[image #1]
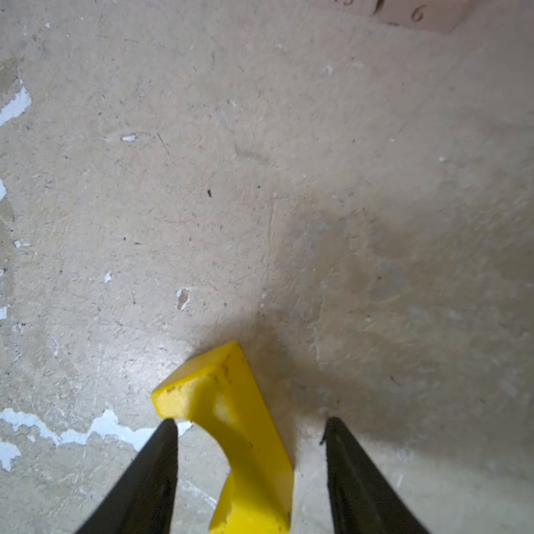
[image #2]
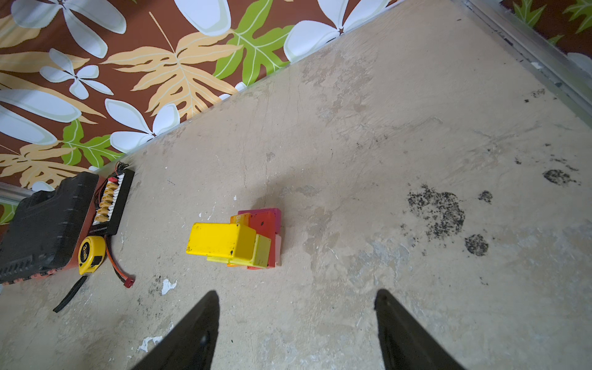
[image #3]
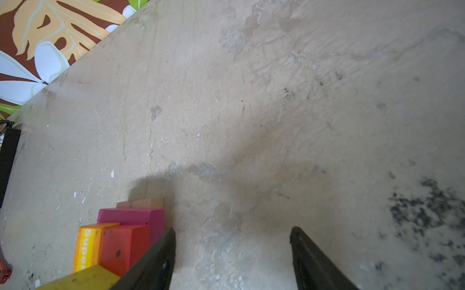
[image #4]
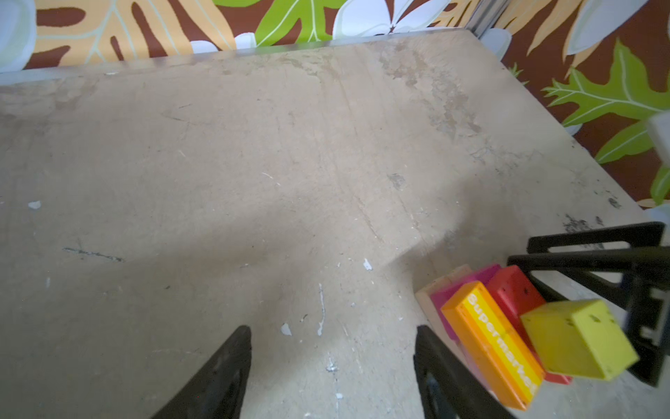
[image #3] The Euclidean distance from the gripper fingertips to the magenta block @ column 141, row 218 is 3 inches.
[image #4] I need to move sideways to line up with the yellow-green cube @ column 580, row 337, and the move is 5 inches right.
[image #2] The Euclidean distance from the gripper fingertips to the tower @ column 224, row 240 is 4 inches.
